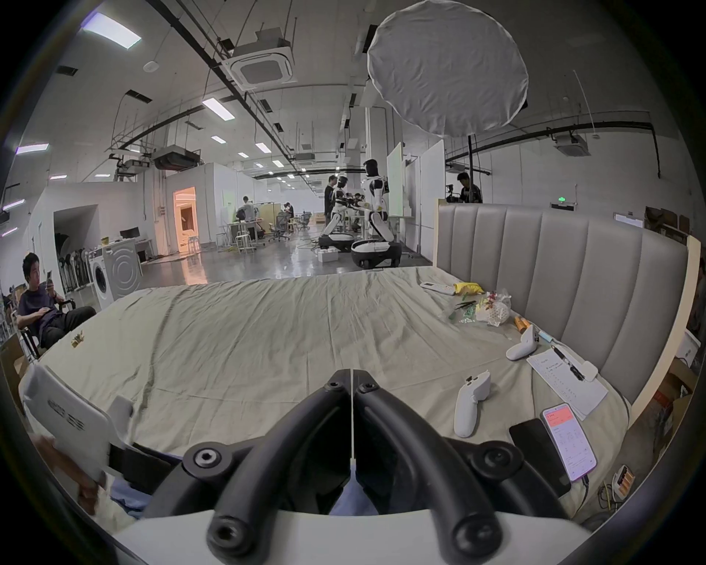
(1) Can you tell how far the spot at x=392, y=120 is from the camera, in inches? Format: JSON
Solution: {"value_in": 196}
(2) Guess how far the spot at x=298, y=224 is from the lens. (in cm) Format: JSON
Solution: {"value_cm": 667}
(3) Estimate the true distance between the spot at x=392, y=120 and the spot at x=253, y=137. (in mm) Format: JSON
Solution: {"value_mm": 4598}
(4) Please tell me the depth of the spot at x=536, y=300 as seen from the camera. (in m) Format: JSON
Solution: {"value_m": 0.48}
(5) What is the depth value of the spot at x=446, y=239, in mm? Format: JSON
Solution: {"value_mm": 996}
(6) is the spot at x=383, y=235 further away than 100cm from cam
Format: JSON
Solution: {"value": true}
